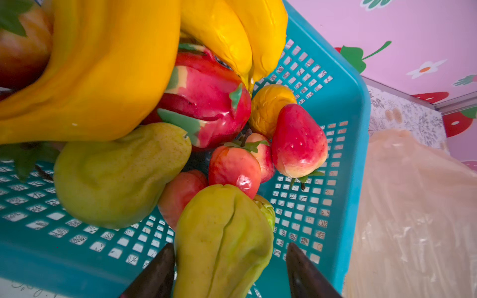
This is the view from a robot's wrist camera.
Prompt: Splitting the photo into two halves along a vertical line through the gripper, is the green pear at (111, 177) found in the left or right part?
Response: Left.

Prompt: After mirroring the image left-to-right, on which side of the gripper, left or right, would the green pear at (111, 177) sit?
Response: Right.

